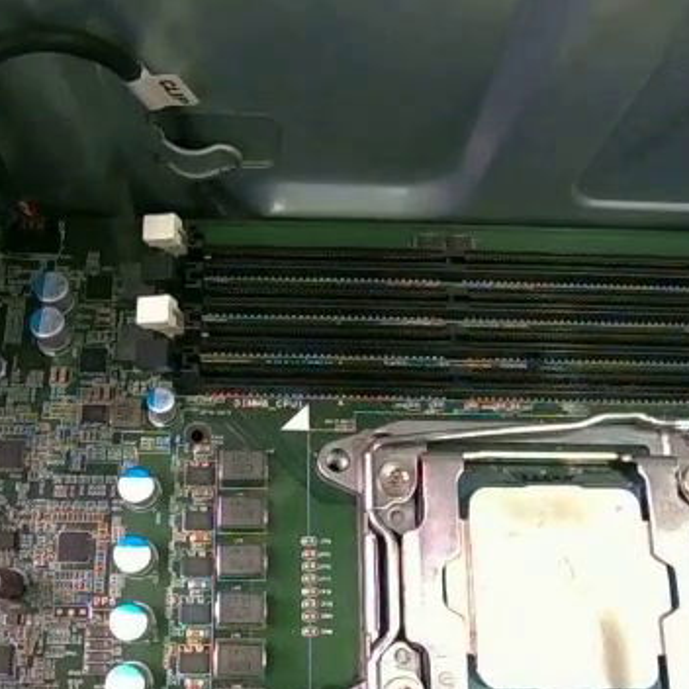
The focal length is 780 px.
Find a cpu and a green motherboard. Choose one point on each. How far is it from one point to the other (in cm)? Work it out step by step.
Cpu: at (558, 588), depth ≈ 16.5 cm
Green motherboard: at (257, 439), depth ≈ 18.1 cm
Difference across the image ≈ 7.2 cm
Depth difference = 18.1 - 16.5 = 1.6 cm
Total distance = √(difference across the image² + depth difference²) = √(7.2² + 1.6²) = 7.4 cm
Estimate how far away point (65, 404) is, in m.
0.182
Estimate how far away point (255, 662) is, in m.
0.160
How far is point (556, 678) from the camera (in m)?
0.160
